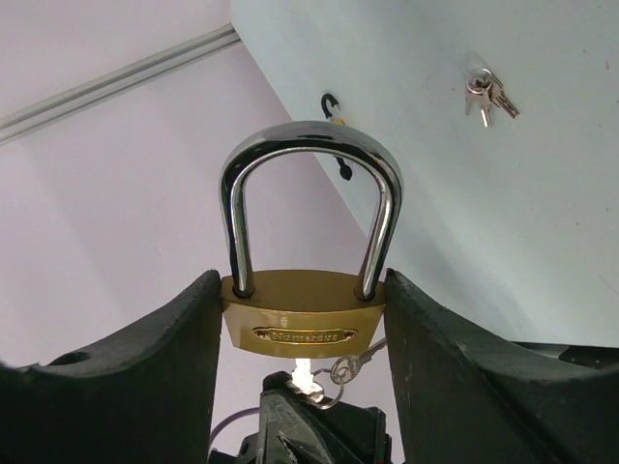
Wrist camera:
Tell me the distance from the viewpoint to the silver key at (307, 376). Approx. 7 inches
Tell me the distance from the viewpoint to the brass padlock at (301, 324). Approx. 6 inches
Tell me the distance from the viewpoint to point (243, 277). Approx. 5 inches
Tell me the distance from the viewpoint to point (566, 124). Approx. 12 inches
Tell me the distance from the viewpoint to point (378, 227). Approx. 5 inches
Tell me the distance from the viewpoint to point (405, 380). Approx. 4 inches
